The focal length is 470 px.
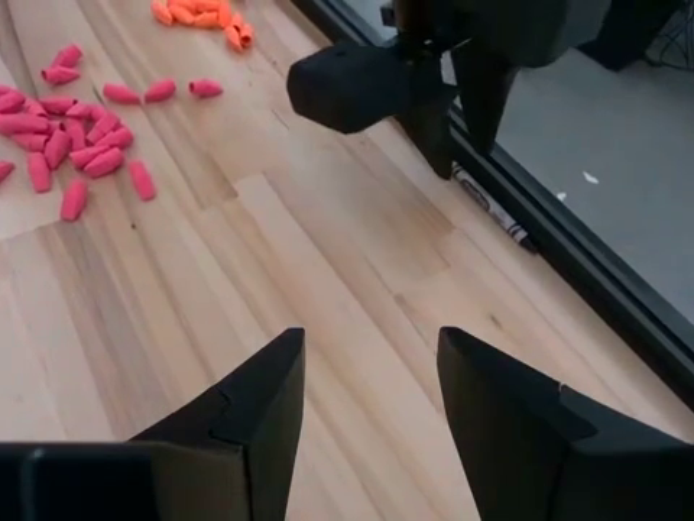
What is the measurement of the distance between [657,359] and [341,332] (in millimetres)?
189

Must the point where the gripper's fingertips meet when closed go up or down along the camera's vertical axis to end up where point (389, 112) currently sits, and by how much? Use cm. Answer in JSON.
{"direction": "up", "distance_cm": 9.2}

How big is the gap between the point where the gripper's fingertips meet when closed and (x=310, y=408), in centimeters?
14.2

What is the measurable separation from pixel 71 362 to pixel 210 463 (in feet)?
0.742

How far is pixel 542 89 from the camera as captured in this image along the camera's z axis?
189.7 cm

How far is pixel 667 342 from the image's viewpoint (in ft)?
0.906

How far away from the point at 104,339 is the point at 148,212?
0.086 m

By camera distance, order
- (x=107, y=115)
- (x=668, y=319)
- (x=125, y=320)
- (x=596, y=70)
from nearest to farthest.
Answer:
(x=125, y=320)
(x=668, y=319)
(x=107, y=115)
(x=596, y=70)

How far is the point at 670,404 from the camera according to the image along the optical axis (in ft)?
0.893

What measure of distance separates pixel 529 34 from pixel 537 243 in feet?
0.492

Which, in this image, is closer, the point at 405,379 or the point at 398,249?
the point at 405,379

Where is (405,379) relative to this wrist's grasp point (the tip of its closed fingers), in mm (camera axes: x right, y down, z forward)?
(24, 45, 145)

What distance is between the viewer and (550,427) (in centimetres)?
6.4

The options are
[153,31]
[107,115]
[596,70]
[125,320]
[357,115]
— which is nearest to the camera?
[357,115]

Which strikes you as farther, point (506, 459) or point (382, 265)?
point (382, 265)

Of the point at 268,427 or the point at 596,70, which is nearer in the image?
the point at 268,427

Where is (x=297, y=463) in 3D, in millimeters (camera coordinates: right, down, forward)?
(-24, 97, 222)

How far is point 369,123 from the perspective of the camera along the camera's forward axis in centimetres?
22.9

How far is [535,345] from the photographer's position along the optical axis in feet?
0.917

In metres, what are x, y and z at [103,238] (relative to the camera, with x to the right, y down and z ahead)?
(-0.144, -0.013, 0.272)

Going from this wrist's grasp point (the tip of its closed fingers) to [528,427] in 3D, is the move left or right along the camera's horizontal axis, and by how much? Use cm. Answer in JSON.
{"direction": "right", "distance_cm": 2.0}

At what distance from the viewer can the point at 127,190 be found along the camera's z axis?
0.294 meters

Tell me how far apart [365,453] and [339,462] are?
0.014 meters

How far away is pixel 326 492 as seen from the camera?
21.6 centimetres

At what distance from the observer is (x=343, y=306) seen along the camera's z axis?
0.273 m

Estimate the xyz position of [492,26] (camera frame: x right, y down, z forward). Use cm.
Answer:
(6.8, -10.9, 22.0)

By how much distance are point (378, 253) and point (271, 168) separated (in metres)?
0.097
